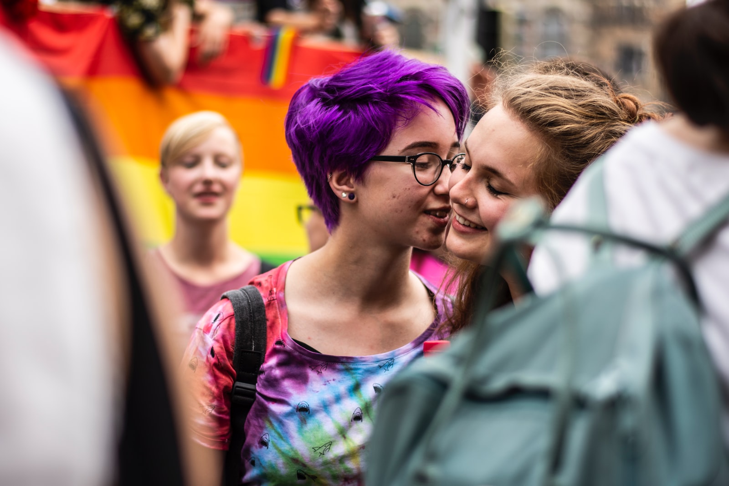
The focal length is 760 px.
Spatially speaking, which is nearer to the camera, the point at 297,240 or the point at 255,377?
the point at 255,377

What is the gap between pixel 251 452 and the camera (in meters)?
2.07

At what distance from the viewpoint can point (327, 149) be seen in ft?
7.57

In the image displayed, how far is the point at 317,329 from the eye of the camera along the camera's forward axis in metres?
2.21

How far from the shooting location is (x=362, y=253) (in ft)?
7.58

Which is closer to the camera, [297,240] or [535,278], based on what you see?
[535,278]

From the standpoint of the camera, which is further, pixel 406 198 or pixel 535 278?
pixel 406 198

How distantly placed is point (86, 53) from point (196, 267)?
1.28m

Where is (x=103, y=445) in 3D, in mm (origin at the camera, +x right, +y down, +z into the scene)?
(-274, 213, 804)

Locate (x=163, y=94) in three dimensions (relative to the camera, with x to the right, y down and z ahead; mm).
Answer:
(-1131, -834, 4309)

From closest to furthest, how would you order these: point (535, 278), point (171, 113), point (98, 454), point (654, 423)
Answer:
point (98, 454), point (654, 423), point (535, 278), point (171, 113)

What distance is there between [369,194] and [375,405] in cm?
62

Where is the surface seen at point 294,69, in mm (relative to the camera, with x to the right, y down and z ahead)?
(-446, -1109, 4871)

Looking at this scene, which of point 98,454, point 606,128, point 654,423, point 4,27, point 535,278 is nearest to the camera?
point 98,454

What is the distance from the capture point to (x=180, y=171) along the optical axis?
3.78 meters

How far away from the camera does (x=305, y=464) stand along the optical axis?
203cm

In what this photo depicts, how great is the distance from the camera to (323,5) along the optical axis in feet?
19.9

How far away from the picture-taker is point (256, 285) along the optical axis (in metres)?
2.29

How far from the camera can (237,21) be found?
2272 cm

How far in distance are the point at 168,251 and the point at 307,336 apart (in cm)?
186

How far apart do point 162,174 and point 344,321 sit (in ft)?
6.42

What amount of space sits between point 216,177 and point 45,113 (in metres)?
3.00

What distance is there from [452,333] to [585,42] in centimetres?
4252
